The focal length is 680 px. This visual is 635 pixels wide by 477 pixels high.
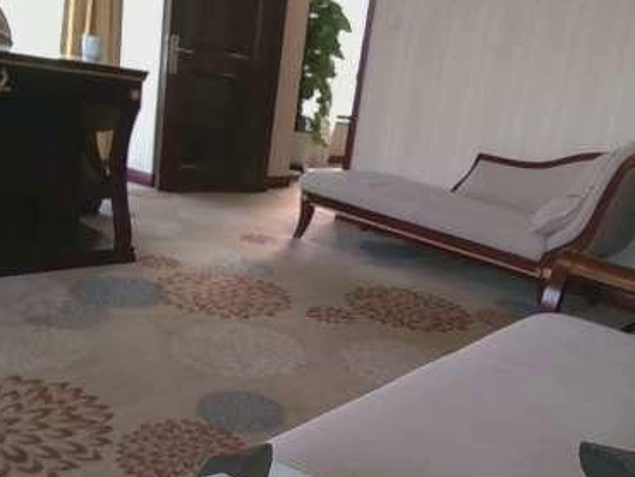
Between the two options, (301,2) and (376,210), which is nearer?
(376,210)

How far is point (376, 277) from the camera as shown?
3.248 metres

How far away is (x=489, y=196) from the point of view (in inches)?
144.38

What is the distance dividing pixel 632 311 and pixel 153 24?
3184 millimetres

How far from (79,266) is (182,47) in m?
1.927

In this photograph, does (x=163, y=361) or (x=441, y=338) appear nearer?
(x=163, y=361)

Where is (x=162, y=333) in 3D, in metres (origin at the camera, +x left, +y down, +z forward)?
(0.507, 0.319, 2.284)

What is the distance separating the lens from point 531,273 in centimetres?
298.7

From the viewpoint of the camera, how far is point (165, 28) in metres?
4.217

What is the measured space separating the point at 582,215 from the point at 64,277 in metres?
2.119

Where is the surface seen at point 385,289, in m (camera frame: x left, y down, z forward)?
(-0.314, 0.234, 3.082)

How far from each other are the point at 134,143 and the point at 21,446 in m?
3.172

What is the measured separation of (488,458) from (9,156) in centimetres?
243.8

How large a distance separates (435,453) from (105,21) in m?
4.233

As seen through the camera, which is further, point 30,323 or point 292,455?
point 30,323

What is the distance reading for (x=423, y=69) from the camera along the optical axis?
4048 mm

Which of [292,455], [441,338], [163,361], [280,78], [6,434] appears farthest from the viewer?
[280,78]

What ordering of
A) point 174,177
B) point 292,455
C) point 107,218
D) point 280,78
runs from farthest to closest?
point 280,78 > point 174,177 > point 107,218 > point 292,455

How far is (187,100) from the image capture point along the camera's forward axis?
4397 mm

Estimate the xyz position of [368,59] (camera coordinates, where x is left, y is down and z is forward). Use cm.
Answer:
(-32.3, -109.3, 426.6)

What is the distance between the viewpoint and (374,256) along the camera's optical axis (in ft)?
11.936

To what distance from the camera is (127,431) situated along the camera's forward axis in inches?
65.96

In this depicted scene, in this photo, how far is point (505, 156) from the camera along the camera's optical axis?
376.0cm
